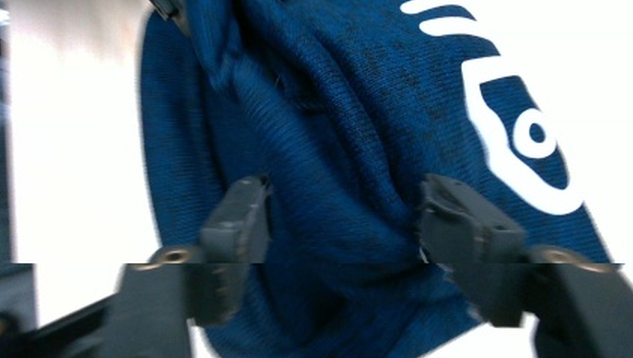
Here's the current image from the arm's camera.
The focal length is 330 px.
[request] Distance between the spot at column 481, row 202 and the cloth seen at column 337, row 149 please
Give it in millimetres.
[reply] 42 millimetres.
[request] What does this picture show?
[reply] It shows a piece of dark blue fabric with a white printed design on a pale surface, with dark gripper parts in front of it.
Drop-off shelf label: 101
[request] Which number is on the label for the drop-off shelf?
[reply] The drop-off shelf label is 101.
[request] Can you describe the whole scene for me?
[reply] A rumpled dark blue cloth with white printed shapes lies on a light-coloured surface, with one part of it raised toward the top left. Dark, blurry gripper parts reach in from the lower left and lower right.
